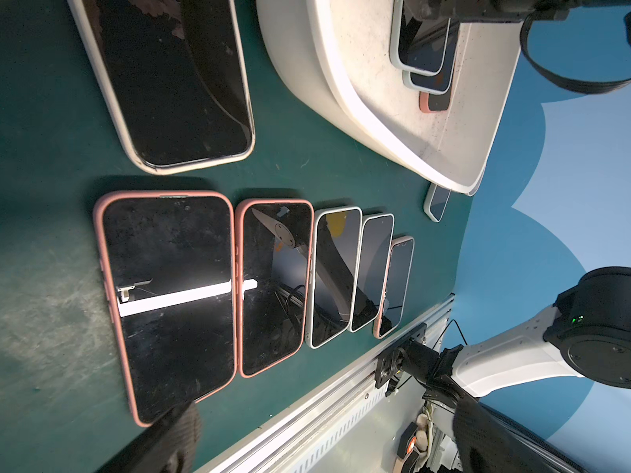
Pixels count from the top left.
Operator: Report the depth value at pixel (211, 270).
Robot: 18.9cm
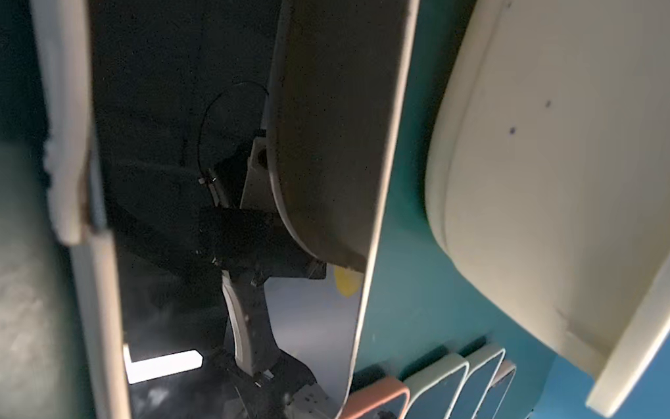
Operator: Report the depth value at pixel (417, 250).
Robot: 18.4cm
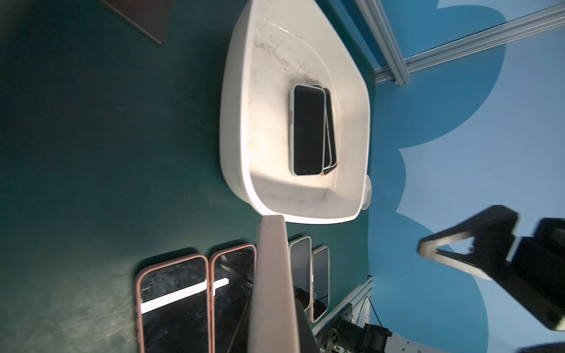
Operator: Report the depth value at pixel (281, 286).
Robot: 8.5cm
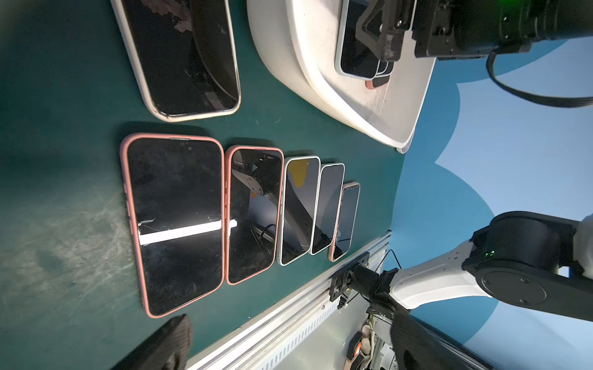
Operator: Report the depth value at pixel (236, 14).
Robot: 17.6cm
